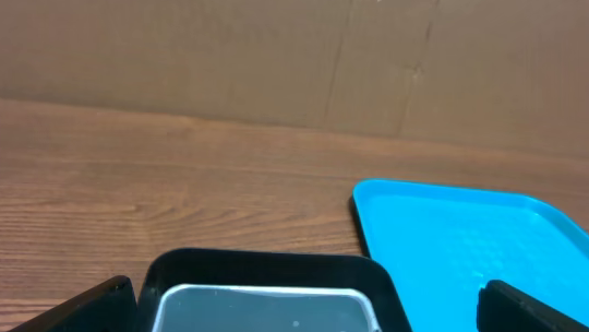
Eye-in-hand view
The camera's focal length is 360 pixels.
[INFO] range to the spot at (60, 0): 20 in
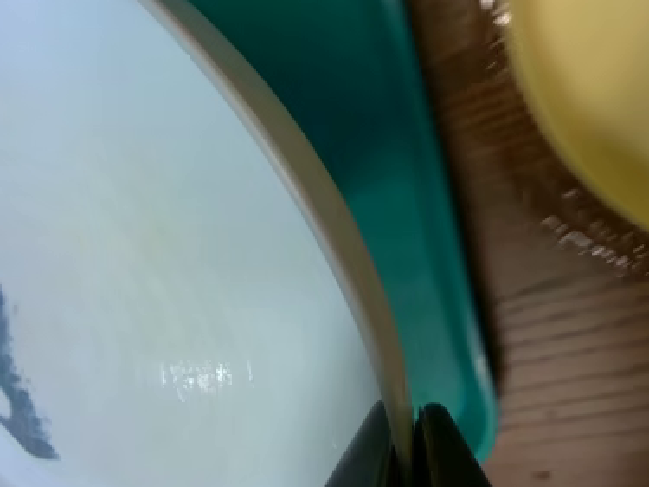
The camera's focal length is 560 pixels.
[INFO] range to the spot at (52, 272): 5 in
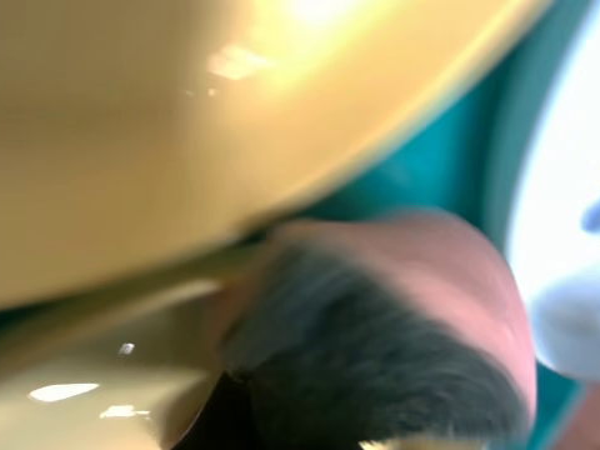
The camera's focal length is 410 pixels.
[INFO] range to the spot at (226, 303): 3 in
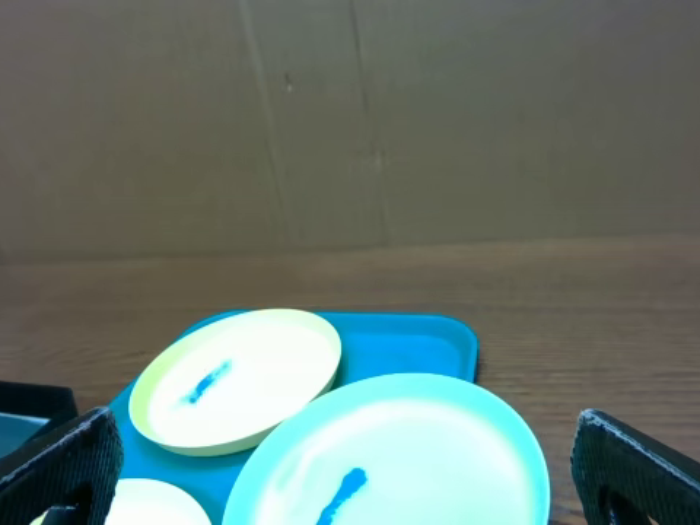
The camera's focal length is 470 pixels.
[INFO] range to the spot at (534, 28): 19 in
